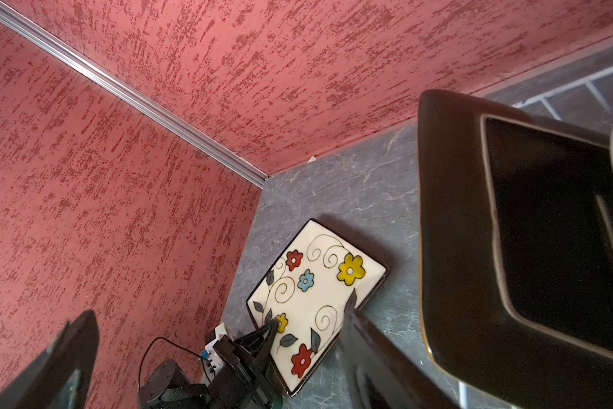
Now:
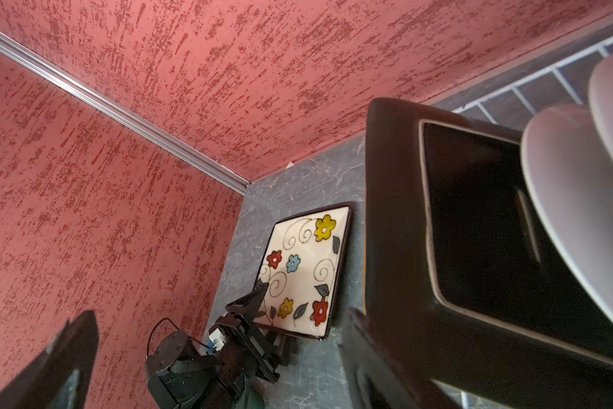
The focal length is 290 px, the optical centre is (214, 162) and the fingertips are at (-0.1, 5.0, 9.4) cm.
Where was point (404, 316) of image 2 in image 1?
[468, 329]
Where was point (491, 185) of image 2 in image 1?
[562, 188]
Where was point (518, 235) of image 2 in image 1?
[597, 245]
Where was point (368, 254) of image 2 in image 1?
[423, 256]
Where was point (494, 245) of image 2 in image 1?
[569, 255]
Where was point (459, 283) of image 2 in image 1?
[531, 295]
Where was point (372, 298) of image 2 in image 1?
[429, 305]
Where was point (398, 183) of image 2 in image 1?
[457, 182]
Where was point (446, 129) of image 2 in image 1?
[511, 126]
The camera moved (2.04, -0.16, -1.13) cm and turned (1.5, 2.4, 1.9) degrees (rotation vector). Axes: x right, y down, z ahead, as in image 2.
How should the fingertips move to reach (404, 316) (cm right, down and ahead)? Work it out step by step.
In image 1: (468, 329)
Lens distortion: small
Corrected for the turn = (468, 329) rotated by (-1.5, -2.4, -1.9) degrees = (456, 325)
Disparity in x = 456 - 404 = 52 px
Pixels from centre = 456 - 214 = 242 px
Depth = (focal length * move right - pixels from centre * move ahead) / disparity = (290 * 2.04 - 242 * (-1.13)) / 52 = (591.6 - (-273.46)) / 52 = 865.06 / 52 = 16.6 cm
Right of the camera ~ 10.9 cm
Down from the camera ~ 8.3 cm
Offset = (right, down, depth) - fingertips = (10.9, 8.3, 16.6) - (-0.1, 5.0, 9.4) = (11.0, 3.3, 7.2) cm
Between the fingers? no
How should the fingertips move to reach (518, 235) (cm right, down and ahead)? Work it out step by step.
In image 1: (597, 245)
Lens distortion: small
Corrected for the turn = (597, 245) rotated by (-1.5, -2.4, -1.9) degrees = (570, 237)
Disparity in x = 570 - 518 = 52 px
Pixels from centre = 570 - 214 = 356 px
Depth = (focal length * move right - pixels from centre * move ahead) / disparity = (290 * 2.04 - 356 * (-1.13)) / 52 = (591.6 - (-402.28)) / 52 = 993.88 / 52 = 19.1 cm
Right of the camera ~ 20.1 cm
Down from the camera ~ 4.5 cm
Offset = (right, down, depth) - fingertips = (20.1, 4.5, 19.1) - (-0.1, 5.0, 9.4) = (20.2, -0.5, 9.7) cm
Between the fingers? no
